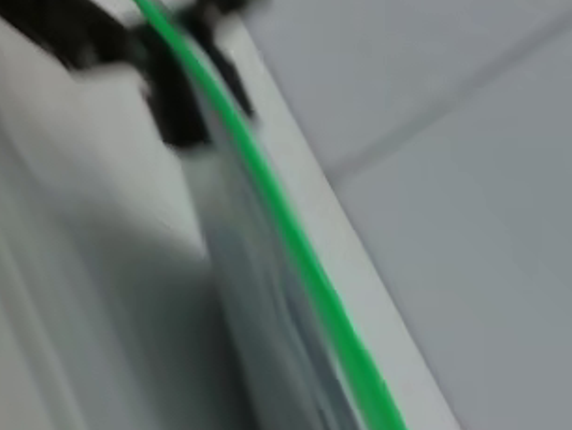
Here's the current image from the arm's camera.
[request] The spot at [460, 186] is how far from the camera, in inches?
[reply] 23.8 inches
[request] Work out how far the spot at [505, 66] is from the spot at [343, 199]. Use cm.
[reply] 11.4 centimeters
